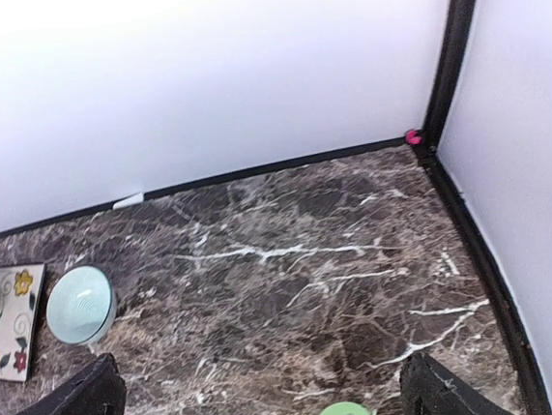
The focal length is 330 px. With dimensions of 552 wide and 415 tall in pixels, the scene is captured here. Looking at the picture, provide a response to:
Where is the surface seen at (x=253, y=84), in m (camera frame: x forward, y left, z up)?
(0.438, 0.030, 0.170)

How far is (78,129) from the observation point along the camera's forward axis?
0.424 m

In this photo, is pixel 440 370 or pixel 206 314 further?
pixel 206 314

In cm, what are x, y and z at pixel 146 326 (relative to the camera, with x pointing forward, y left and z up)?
(40.4, 17.4, -16.1)

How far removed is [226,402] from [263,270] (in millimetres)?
179

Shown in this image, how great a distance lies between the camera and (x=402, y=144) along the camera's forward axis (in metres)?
0.556

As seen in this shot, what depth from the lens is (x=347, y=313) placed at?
39.0 centimetres

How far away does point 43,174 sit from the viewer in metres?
0.467

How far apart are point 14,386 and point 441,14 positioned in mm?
857

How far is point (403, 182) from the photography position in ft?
1.626

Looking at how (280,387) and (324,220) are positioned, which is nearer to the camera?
(280,387)

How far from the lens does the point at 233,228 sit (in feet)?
1.578

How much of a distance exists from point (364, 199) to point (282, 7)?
294mm

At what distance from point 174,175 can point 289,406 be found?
39.8cm

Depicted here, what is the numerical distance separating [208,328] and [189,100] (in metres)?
0.309

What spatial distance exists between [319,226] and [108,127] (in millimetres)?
341

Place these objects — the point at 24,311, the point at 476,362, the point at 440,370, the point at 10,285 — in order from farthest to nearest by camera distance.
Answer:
the point at 10,285, the point at 24,311, the point at 476,362, the point at 440,370

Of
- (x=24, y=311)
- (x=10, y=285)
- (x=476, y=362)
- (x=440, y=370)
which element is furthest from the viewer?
(x=10, y=285)

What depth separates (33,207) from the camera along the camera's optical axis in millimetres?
519

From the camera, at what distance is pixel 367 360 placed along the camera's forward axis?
1.159 feet

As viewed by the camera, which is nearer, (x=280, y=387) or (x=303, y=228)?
(x=280, y=387)

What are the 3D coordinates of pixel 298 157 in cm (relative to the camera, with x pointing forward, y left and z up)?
(56.3, -3.8, 8.6)

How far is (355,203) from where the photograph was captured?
0.483 meters
